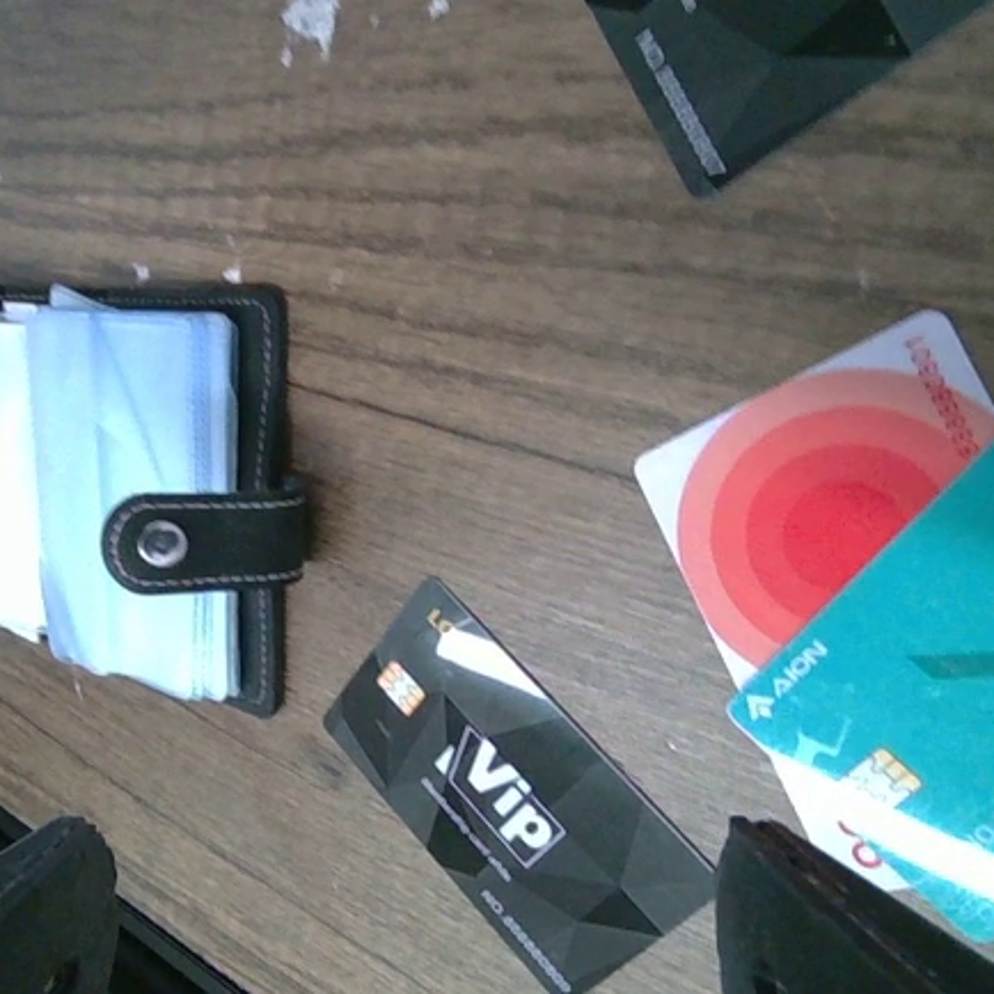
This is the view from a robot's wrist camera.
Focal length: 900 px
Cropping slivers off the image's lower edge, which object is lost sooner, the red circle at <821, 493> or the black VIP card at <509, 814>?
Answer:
the black VIP card
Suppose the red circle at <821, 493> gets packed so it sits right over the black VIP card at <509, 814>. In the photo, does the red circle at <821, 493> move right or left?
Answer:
left
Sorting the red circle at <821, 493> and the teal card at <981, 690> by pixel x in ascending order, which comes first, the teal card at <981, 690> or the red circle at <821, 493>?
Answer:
the red circle
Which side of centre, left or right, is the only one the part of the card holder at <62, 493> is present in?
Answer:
left
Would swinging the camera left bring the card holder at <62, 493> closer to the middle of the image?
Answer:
yes
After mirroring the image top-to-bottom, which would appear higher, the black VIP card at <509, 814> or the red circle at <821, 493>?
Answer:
the black VIP card
